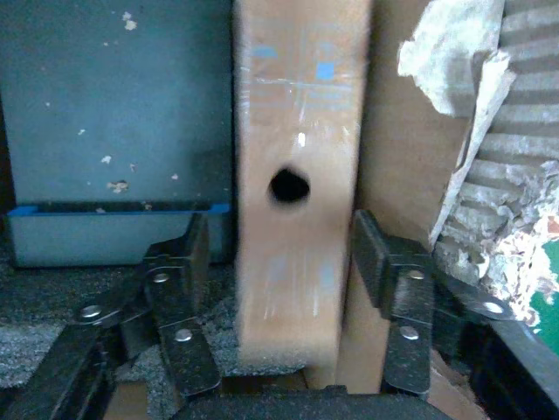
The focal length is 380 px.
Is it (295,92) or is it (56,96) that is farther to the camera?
(56,96)

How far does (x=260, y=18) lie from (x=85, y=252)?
0.192 metres

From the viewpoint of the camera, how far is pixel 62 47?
224mm

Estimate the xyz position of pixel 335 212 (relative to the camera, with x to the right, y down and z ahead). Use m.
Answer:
(0.025, 0.001, 0.172)

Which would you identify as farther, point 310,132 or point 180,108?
point 180,108

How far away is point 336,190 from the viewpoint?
170mm

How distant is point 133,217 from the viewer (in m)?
0.252

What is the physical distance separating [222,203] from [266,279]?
0.348 ft

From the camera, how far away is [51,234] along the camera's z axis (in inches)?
9.59

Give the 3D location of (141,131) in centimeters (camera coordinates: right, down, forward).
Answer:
(-9.1, -5.1, 24.5)

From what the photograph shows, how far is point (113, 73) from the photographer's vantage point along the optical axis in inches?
9.16

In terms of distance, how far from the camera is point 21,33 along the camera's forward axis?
21.9 cm

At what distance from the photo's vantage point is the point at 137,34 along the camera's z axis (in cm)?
22.9

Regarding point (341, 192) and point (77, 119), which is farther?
point (77, 119)

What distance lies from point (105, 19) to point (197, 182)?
0.372 ft

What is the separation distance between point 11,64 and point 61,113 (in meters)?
0.039

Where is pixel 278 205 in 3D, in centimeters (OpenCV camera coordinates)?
(-0.1, -0.2, 16.7)

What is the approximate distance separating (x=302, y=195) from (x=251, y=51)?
0.206 ft

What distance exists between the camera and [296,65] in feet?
0.496

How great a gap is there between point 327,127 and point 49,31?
0.603 ft

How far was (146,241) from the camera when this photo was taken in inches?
10.04
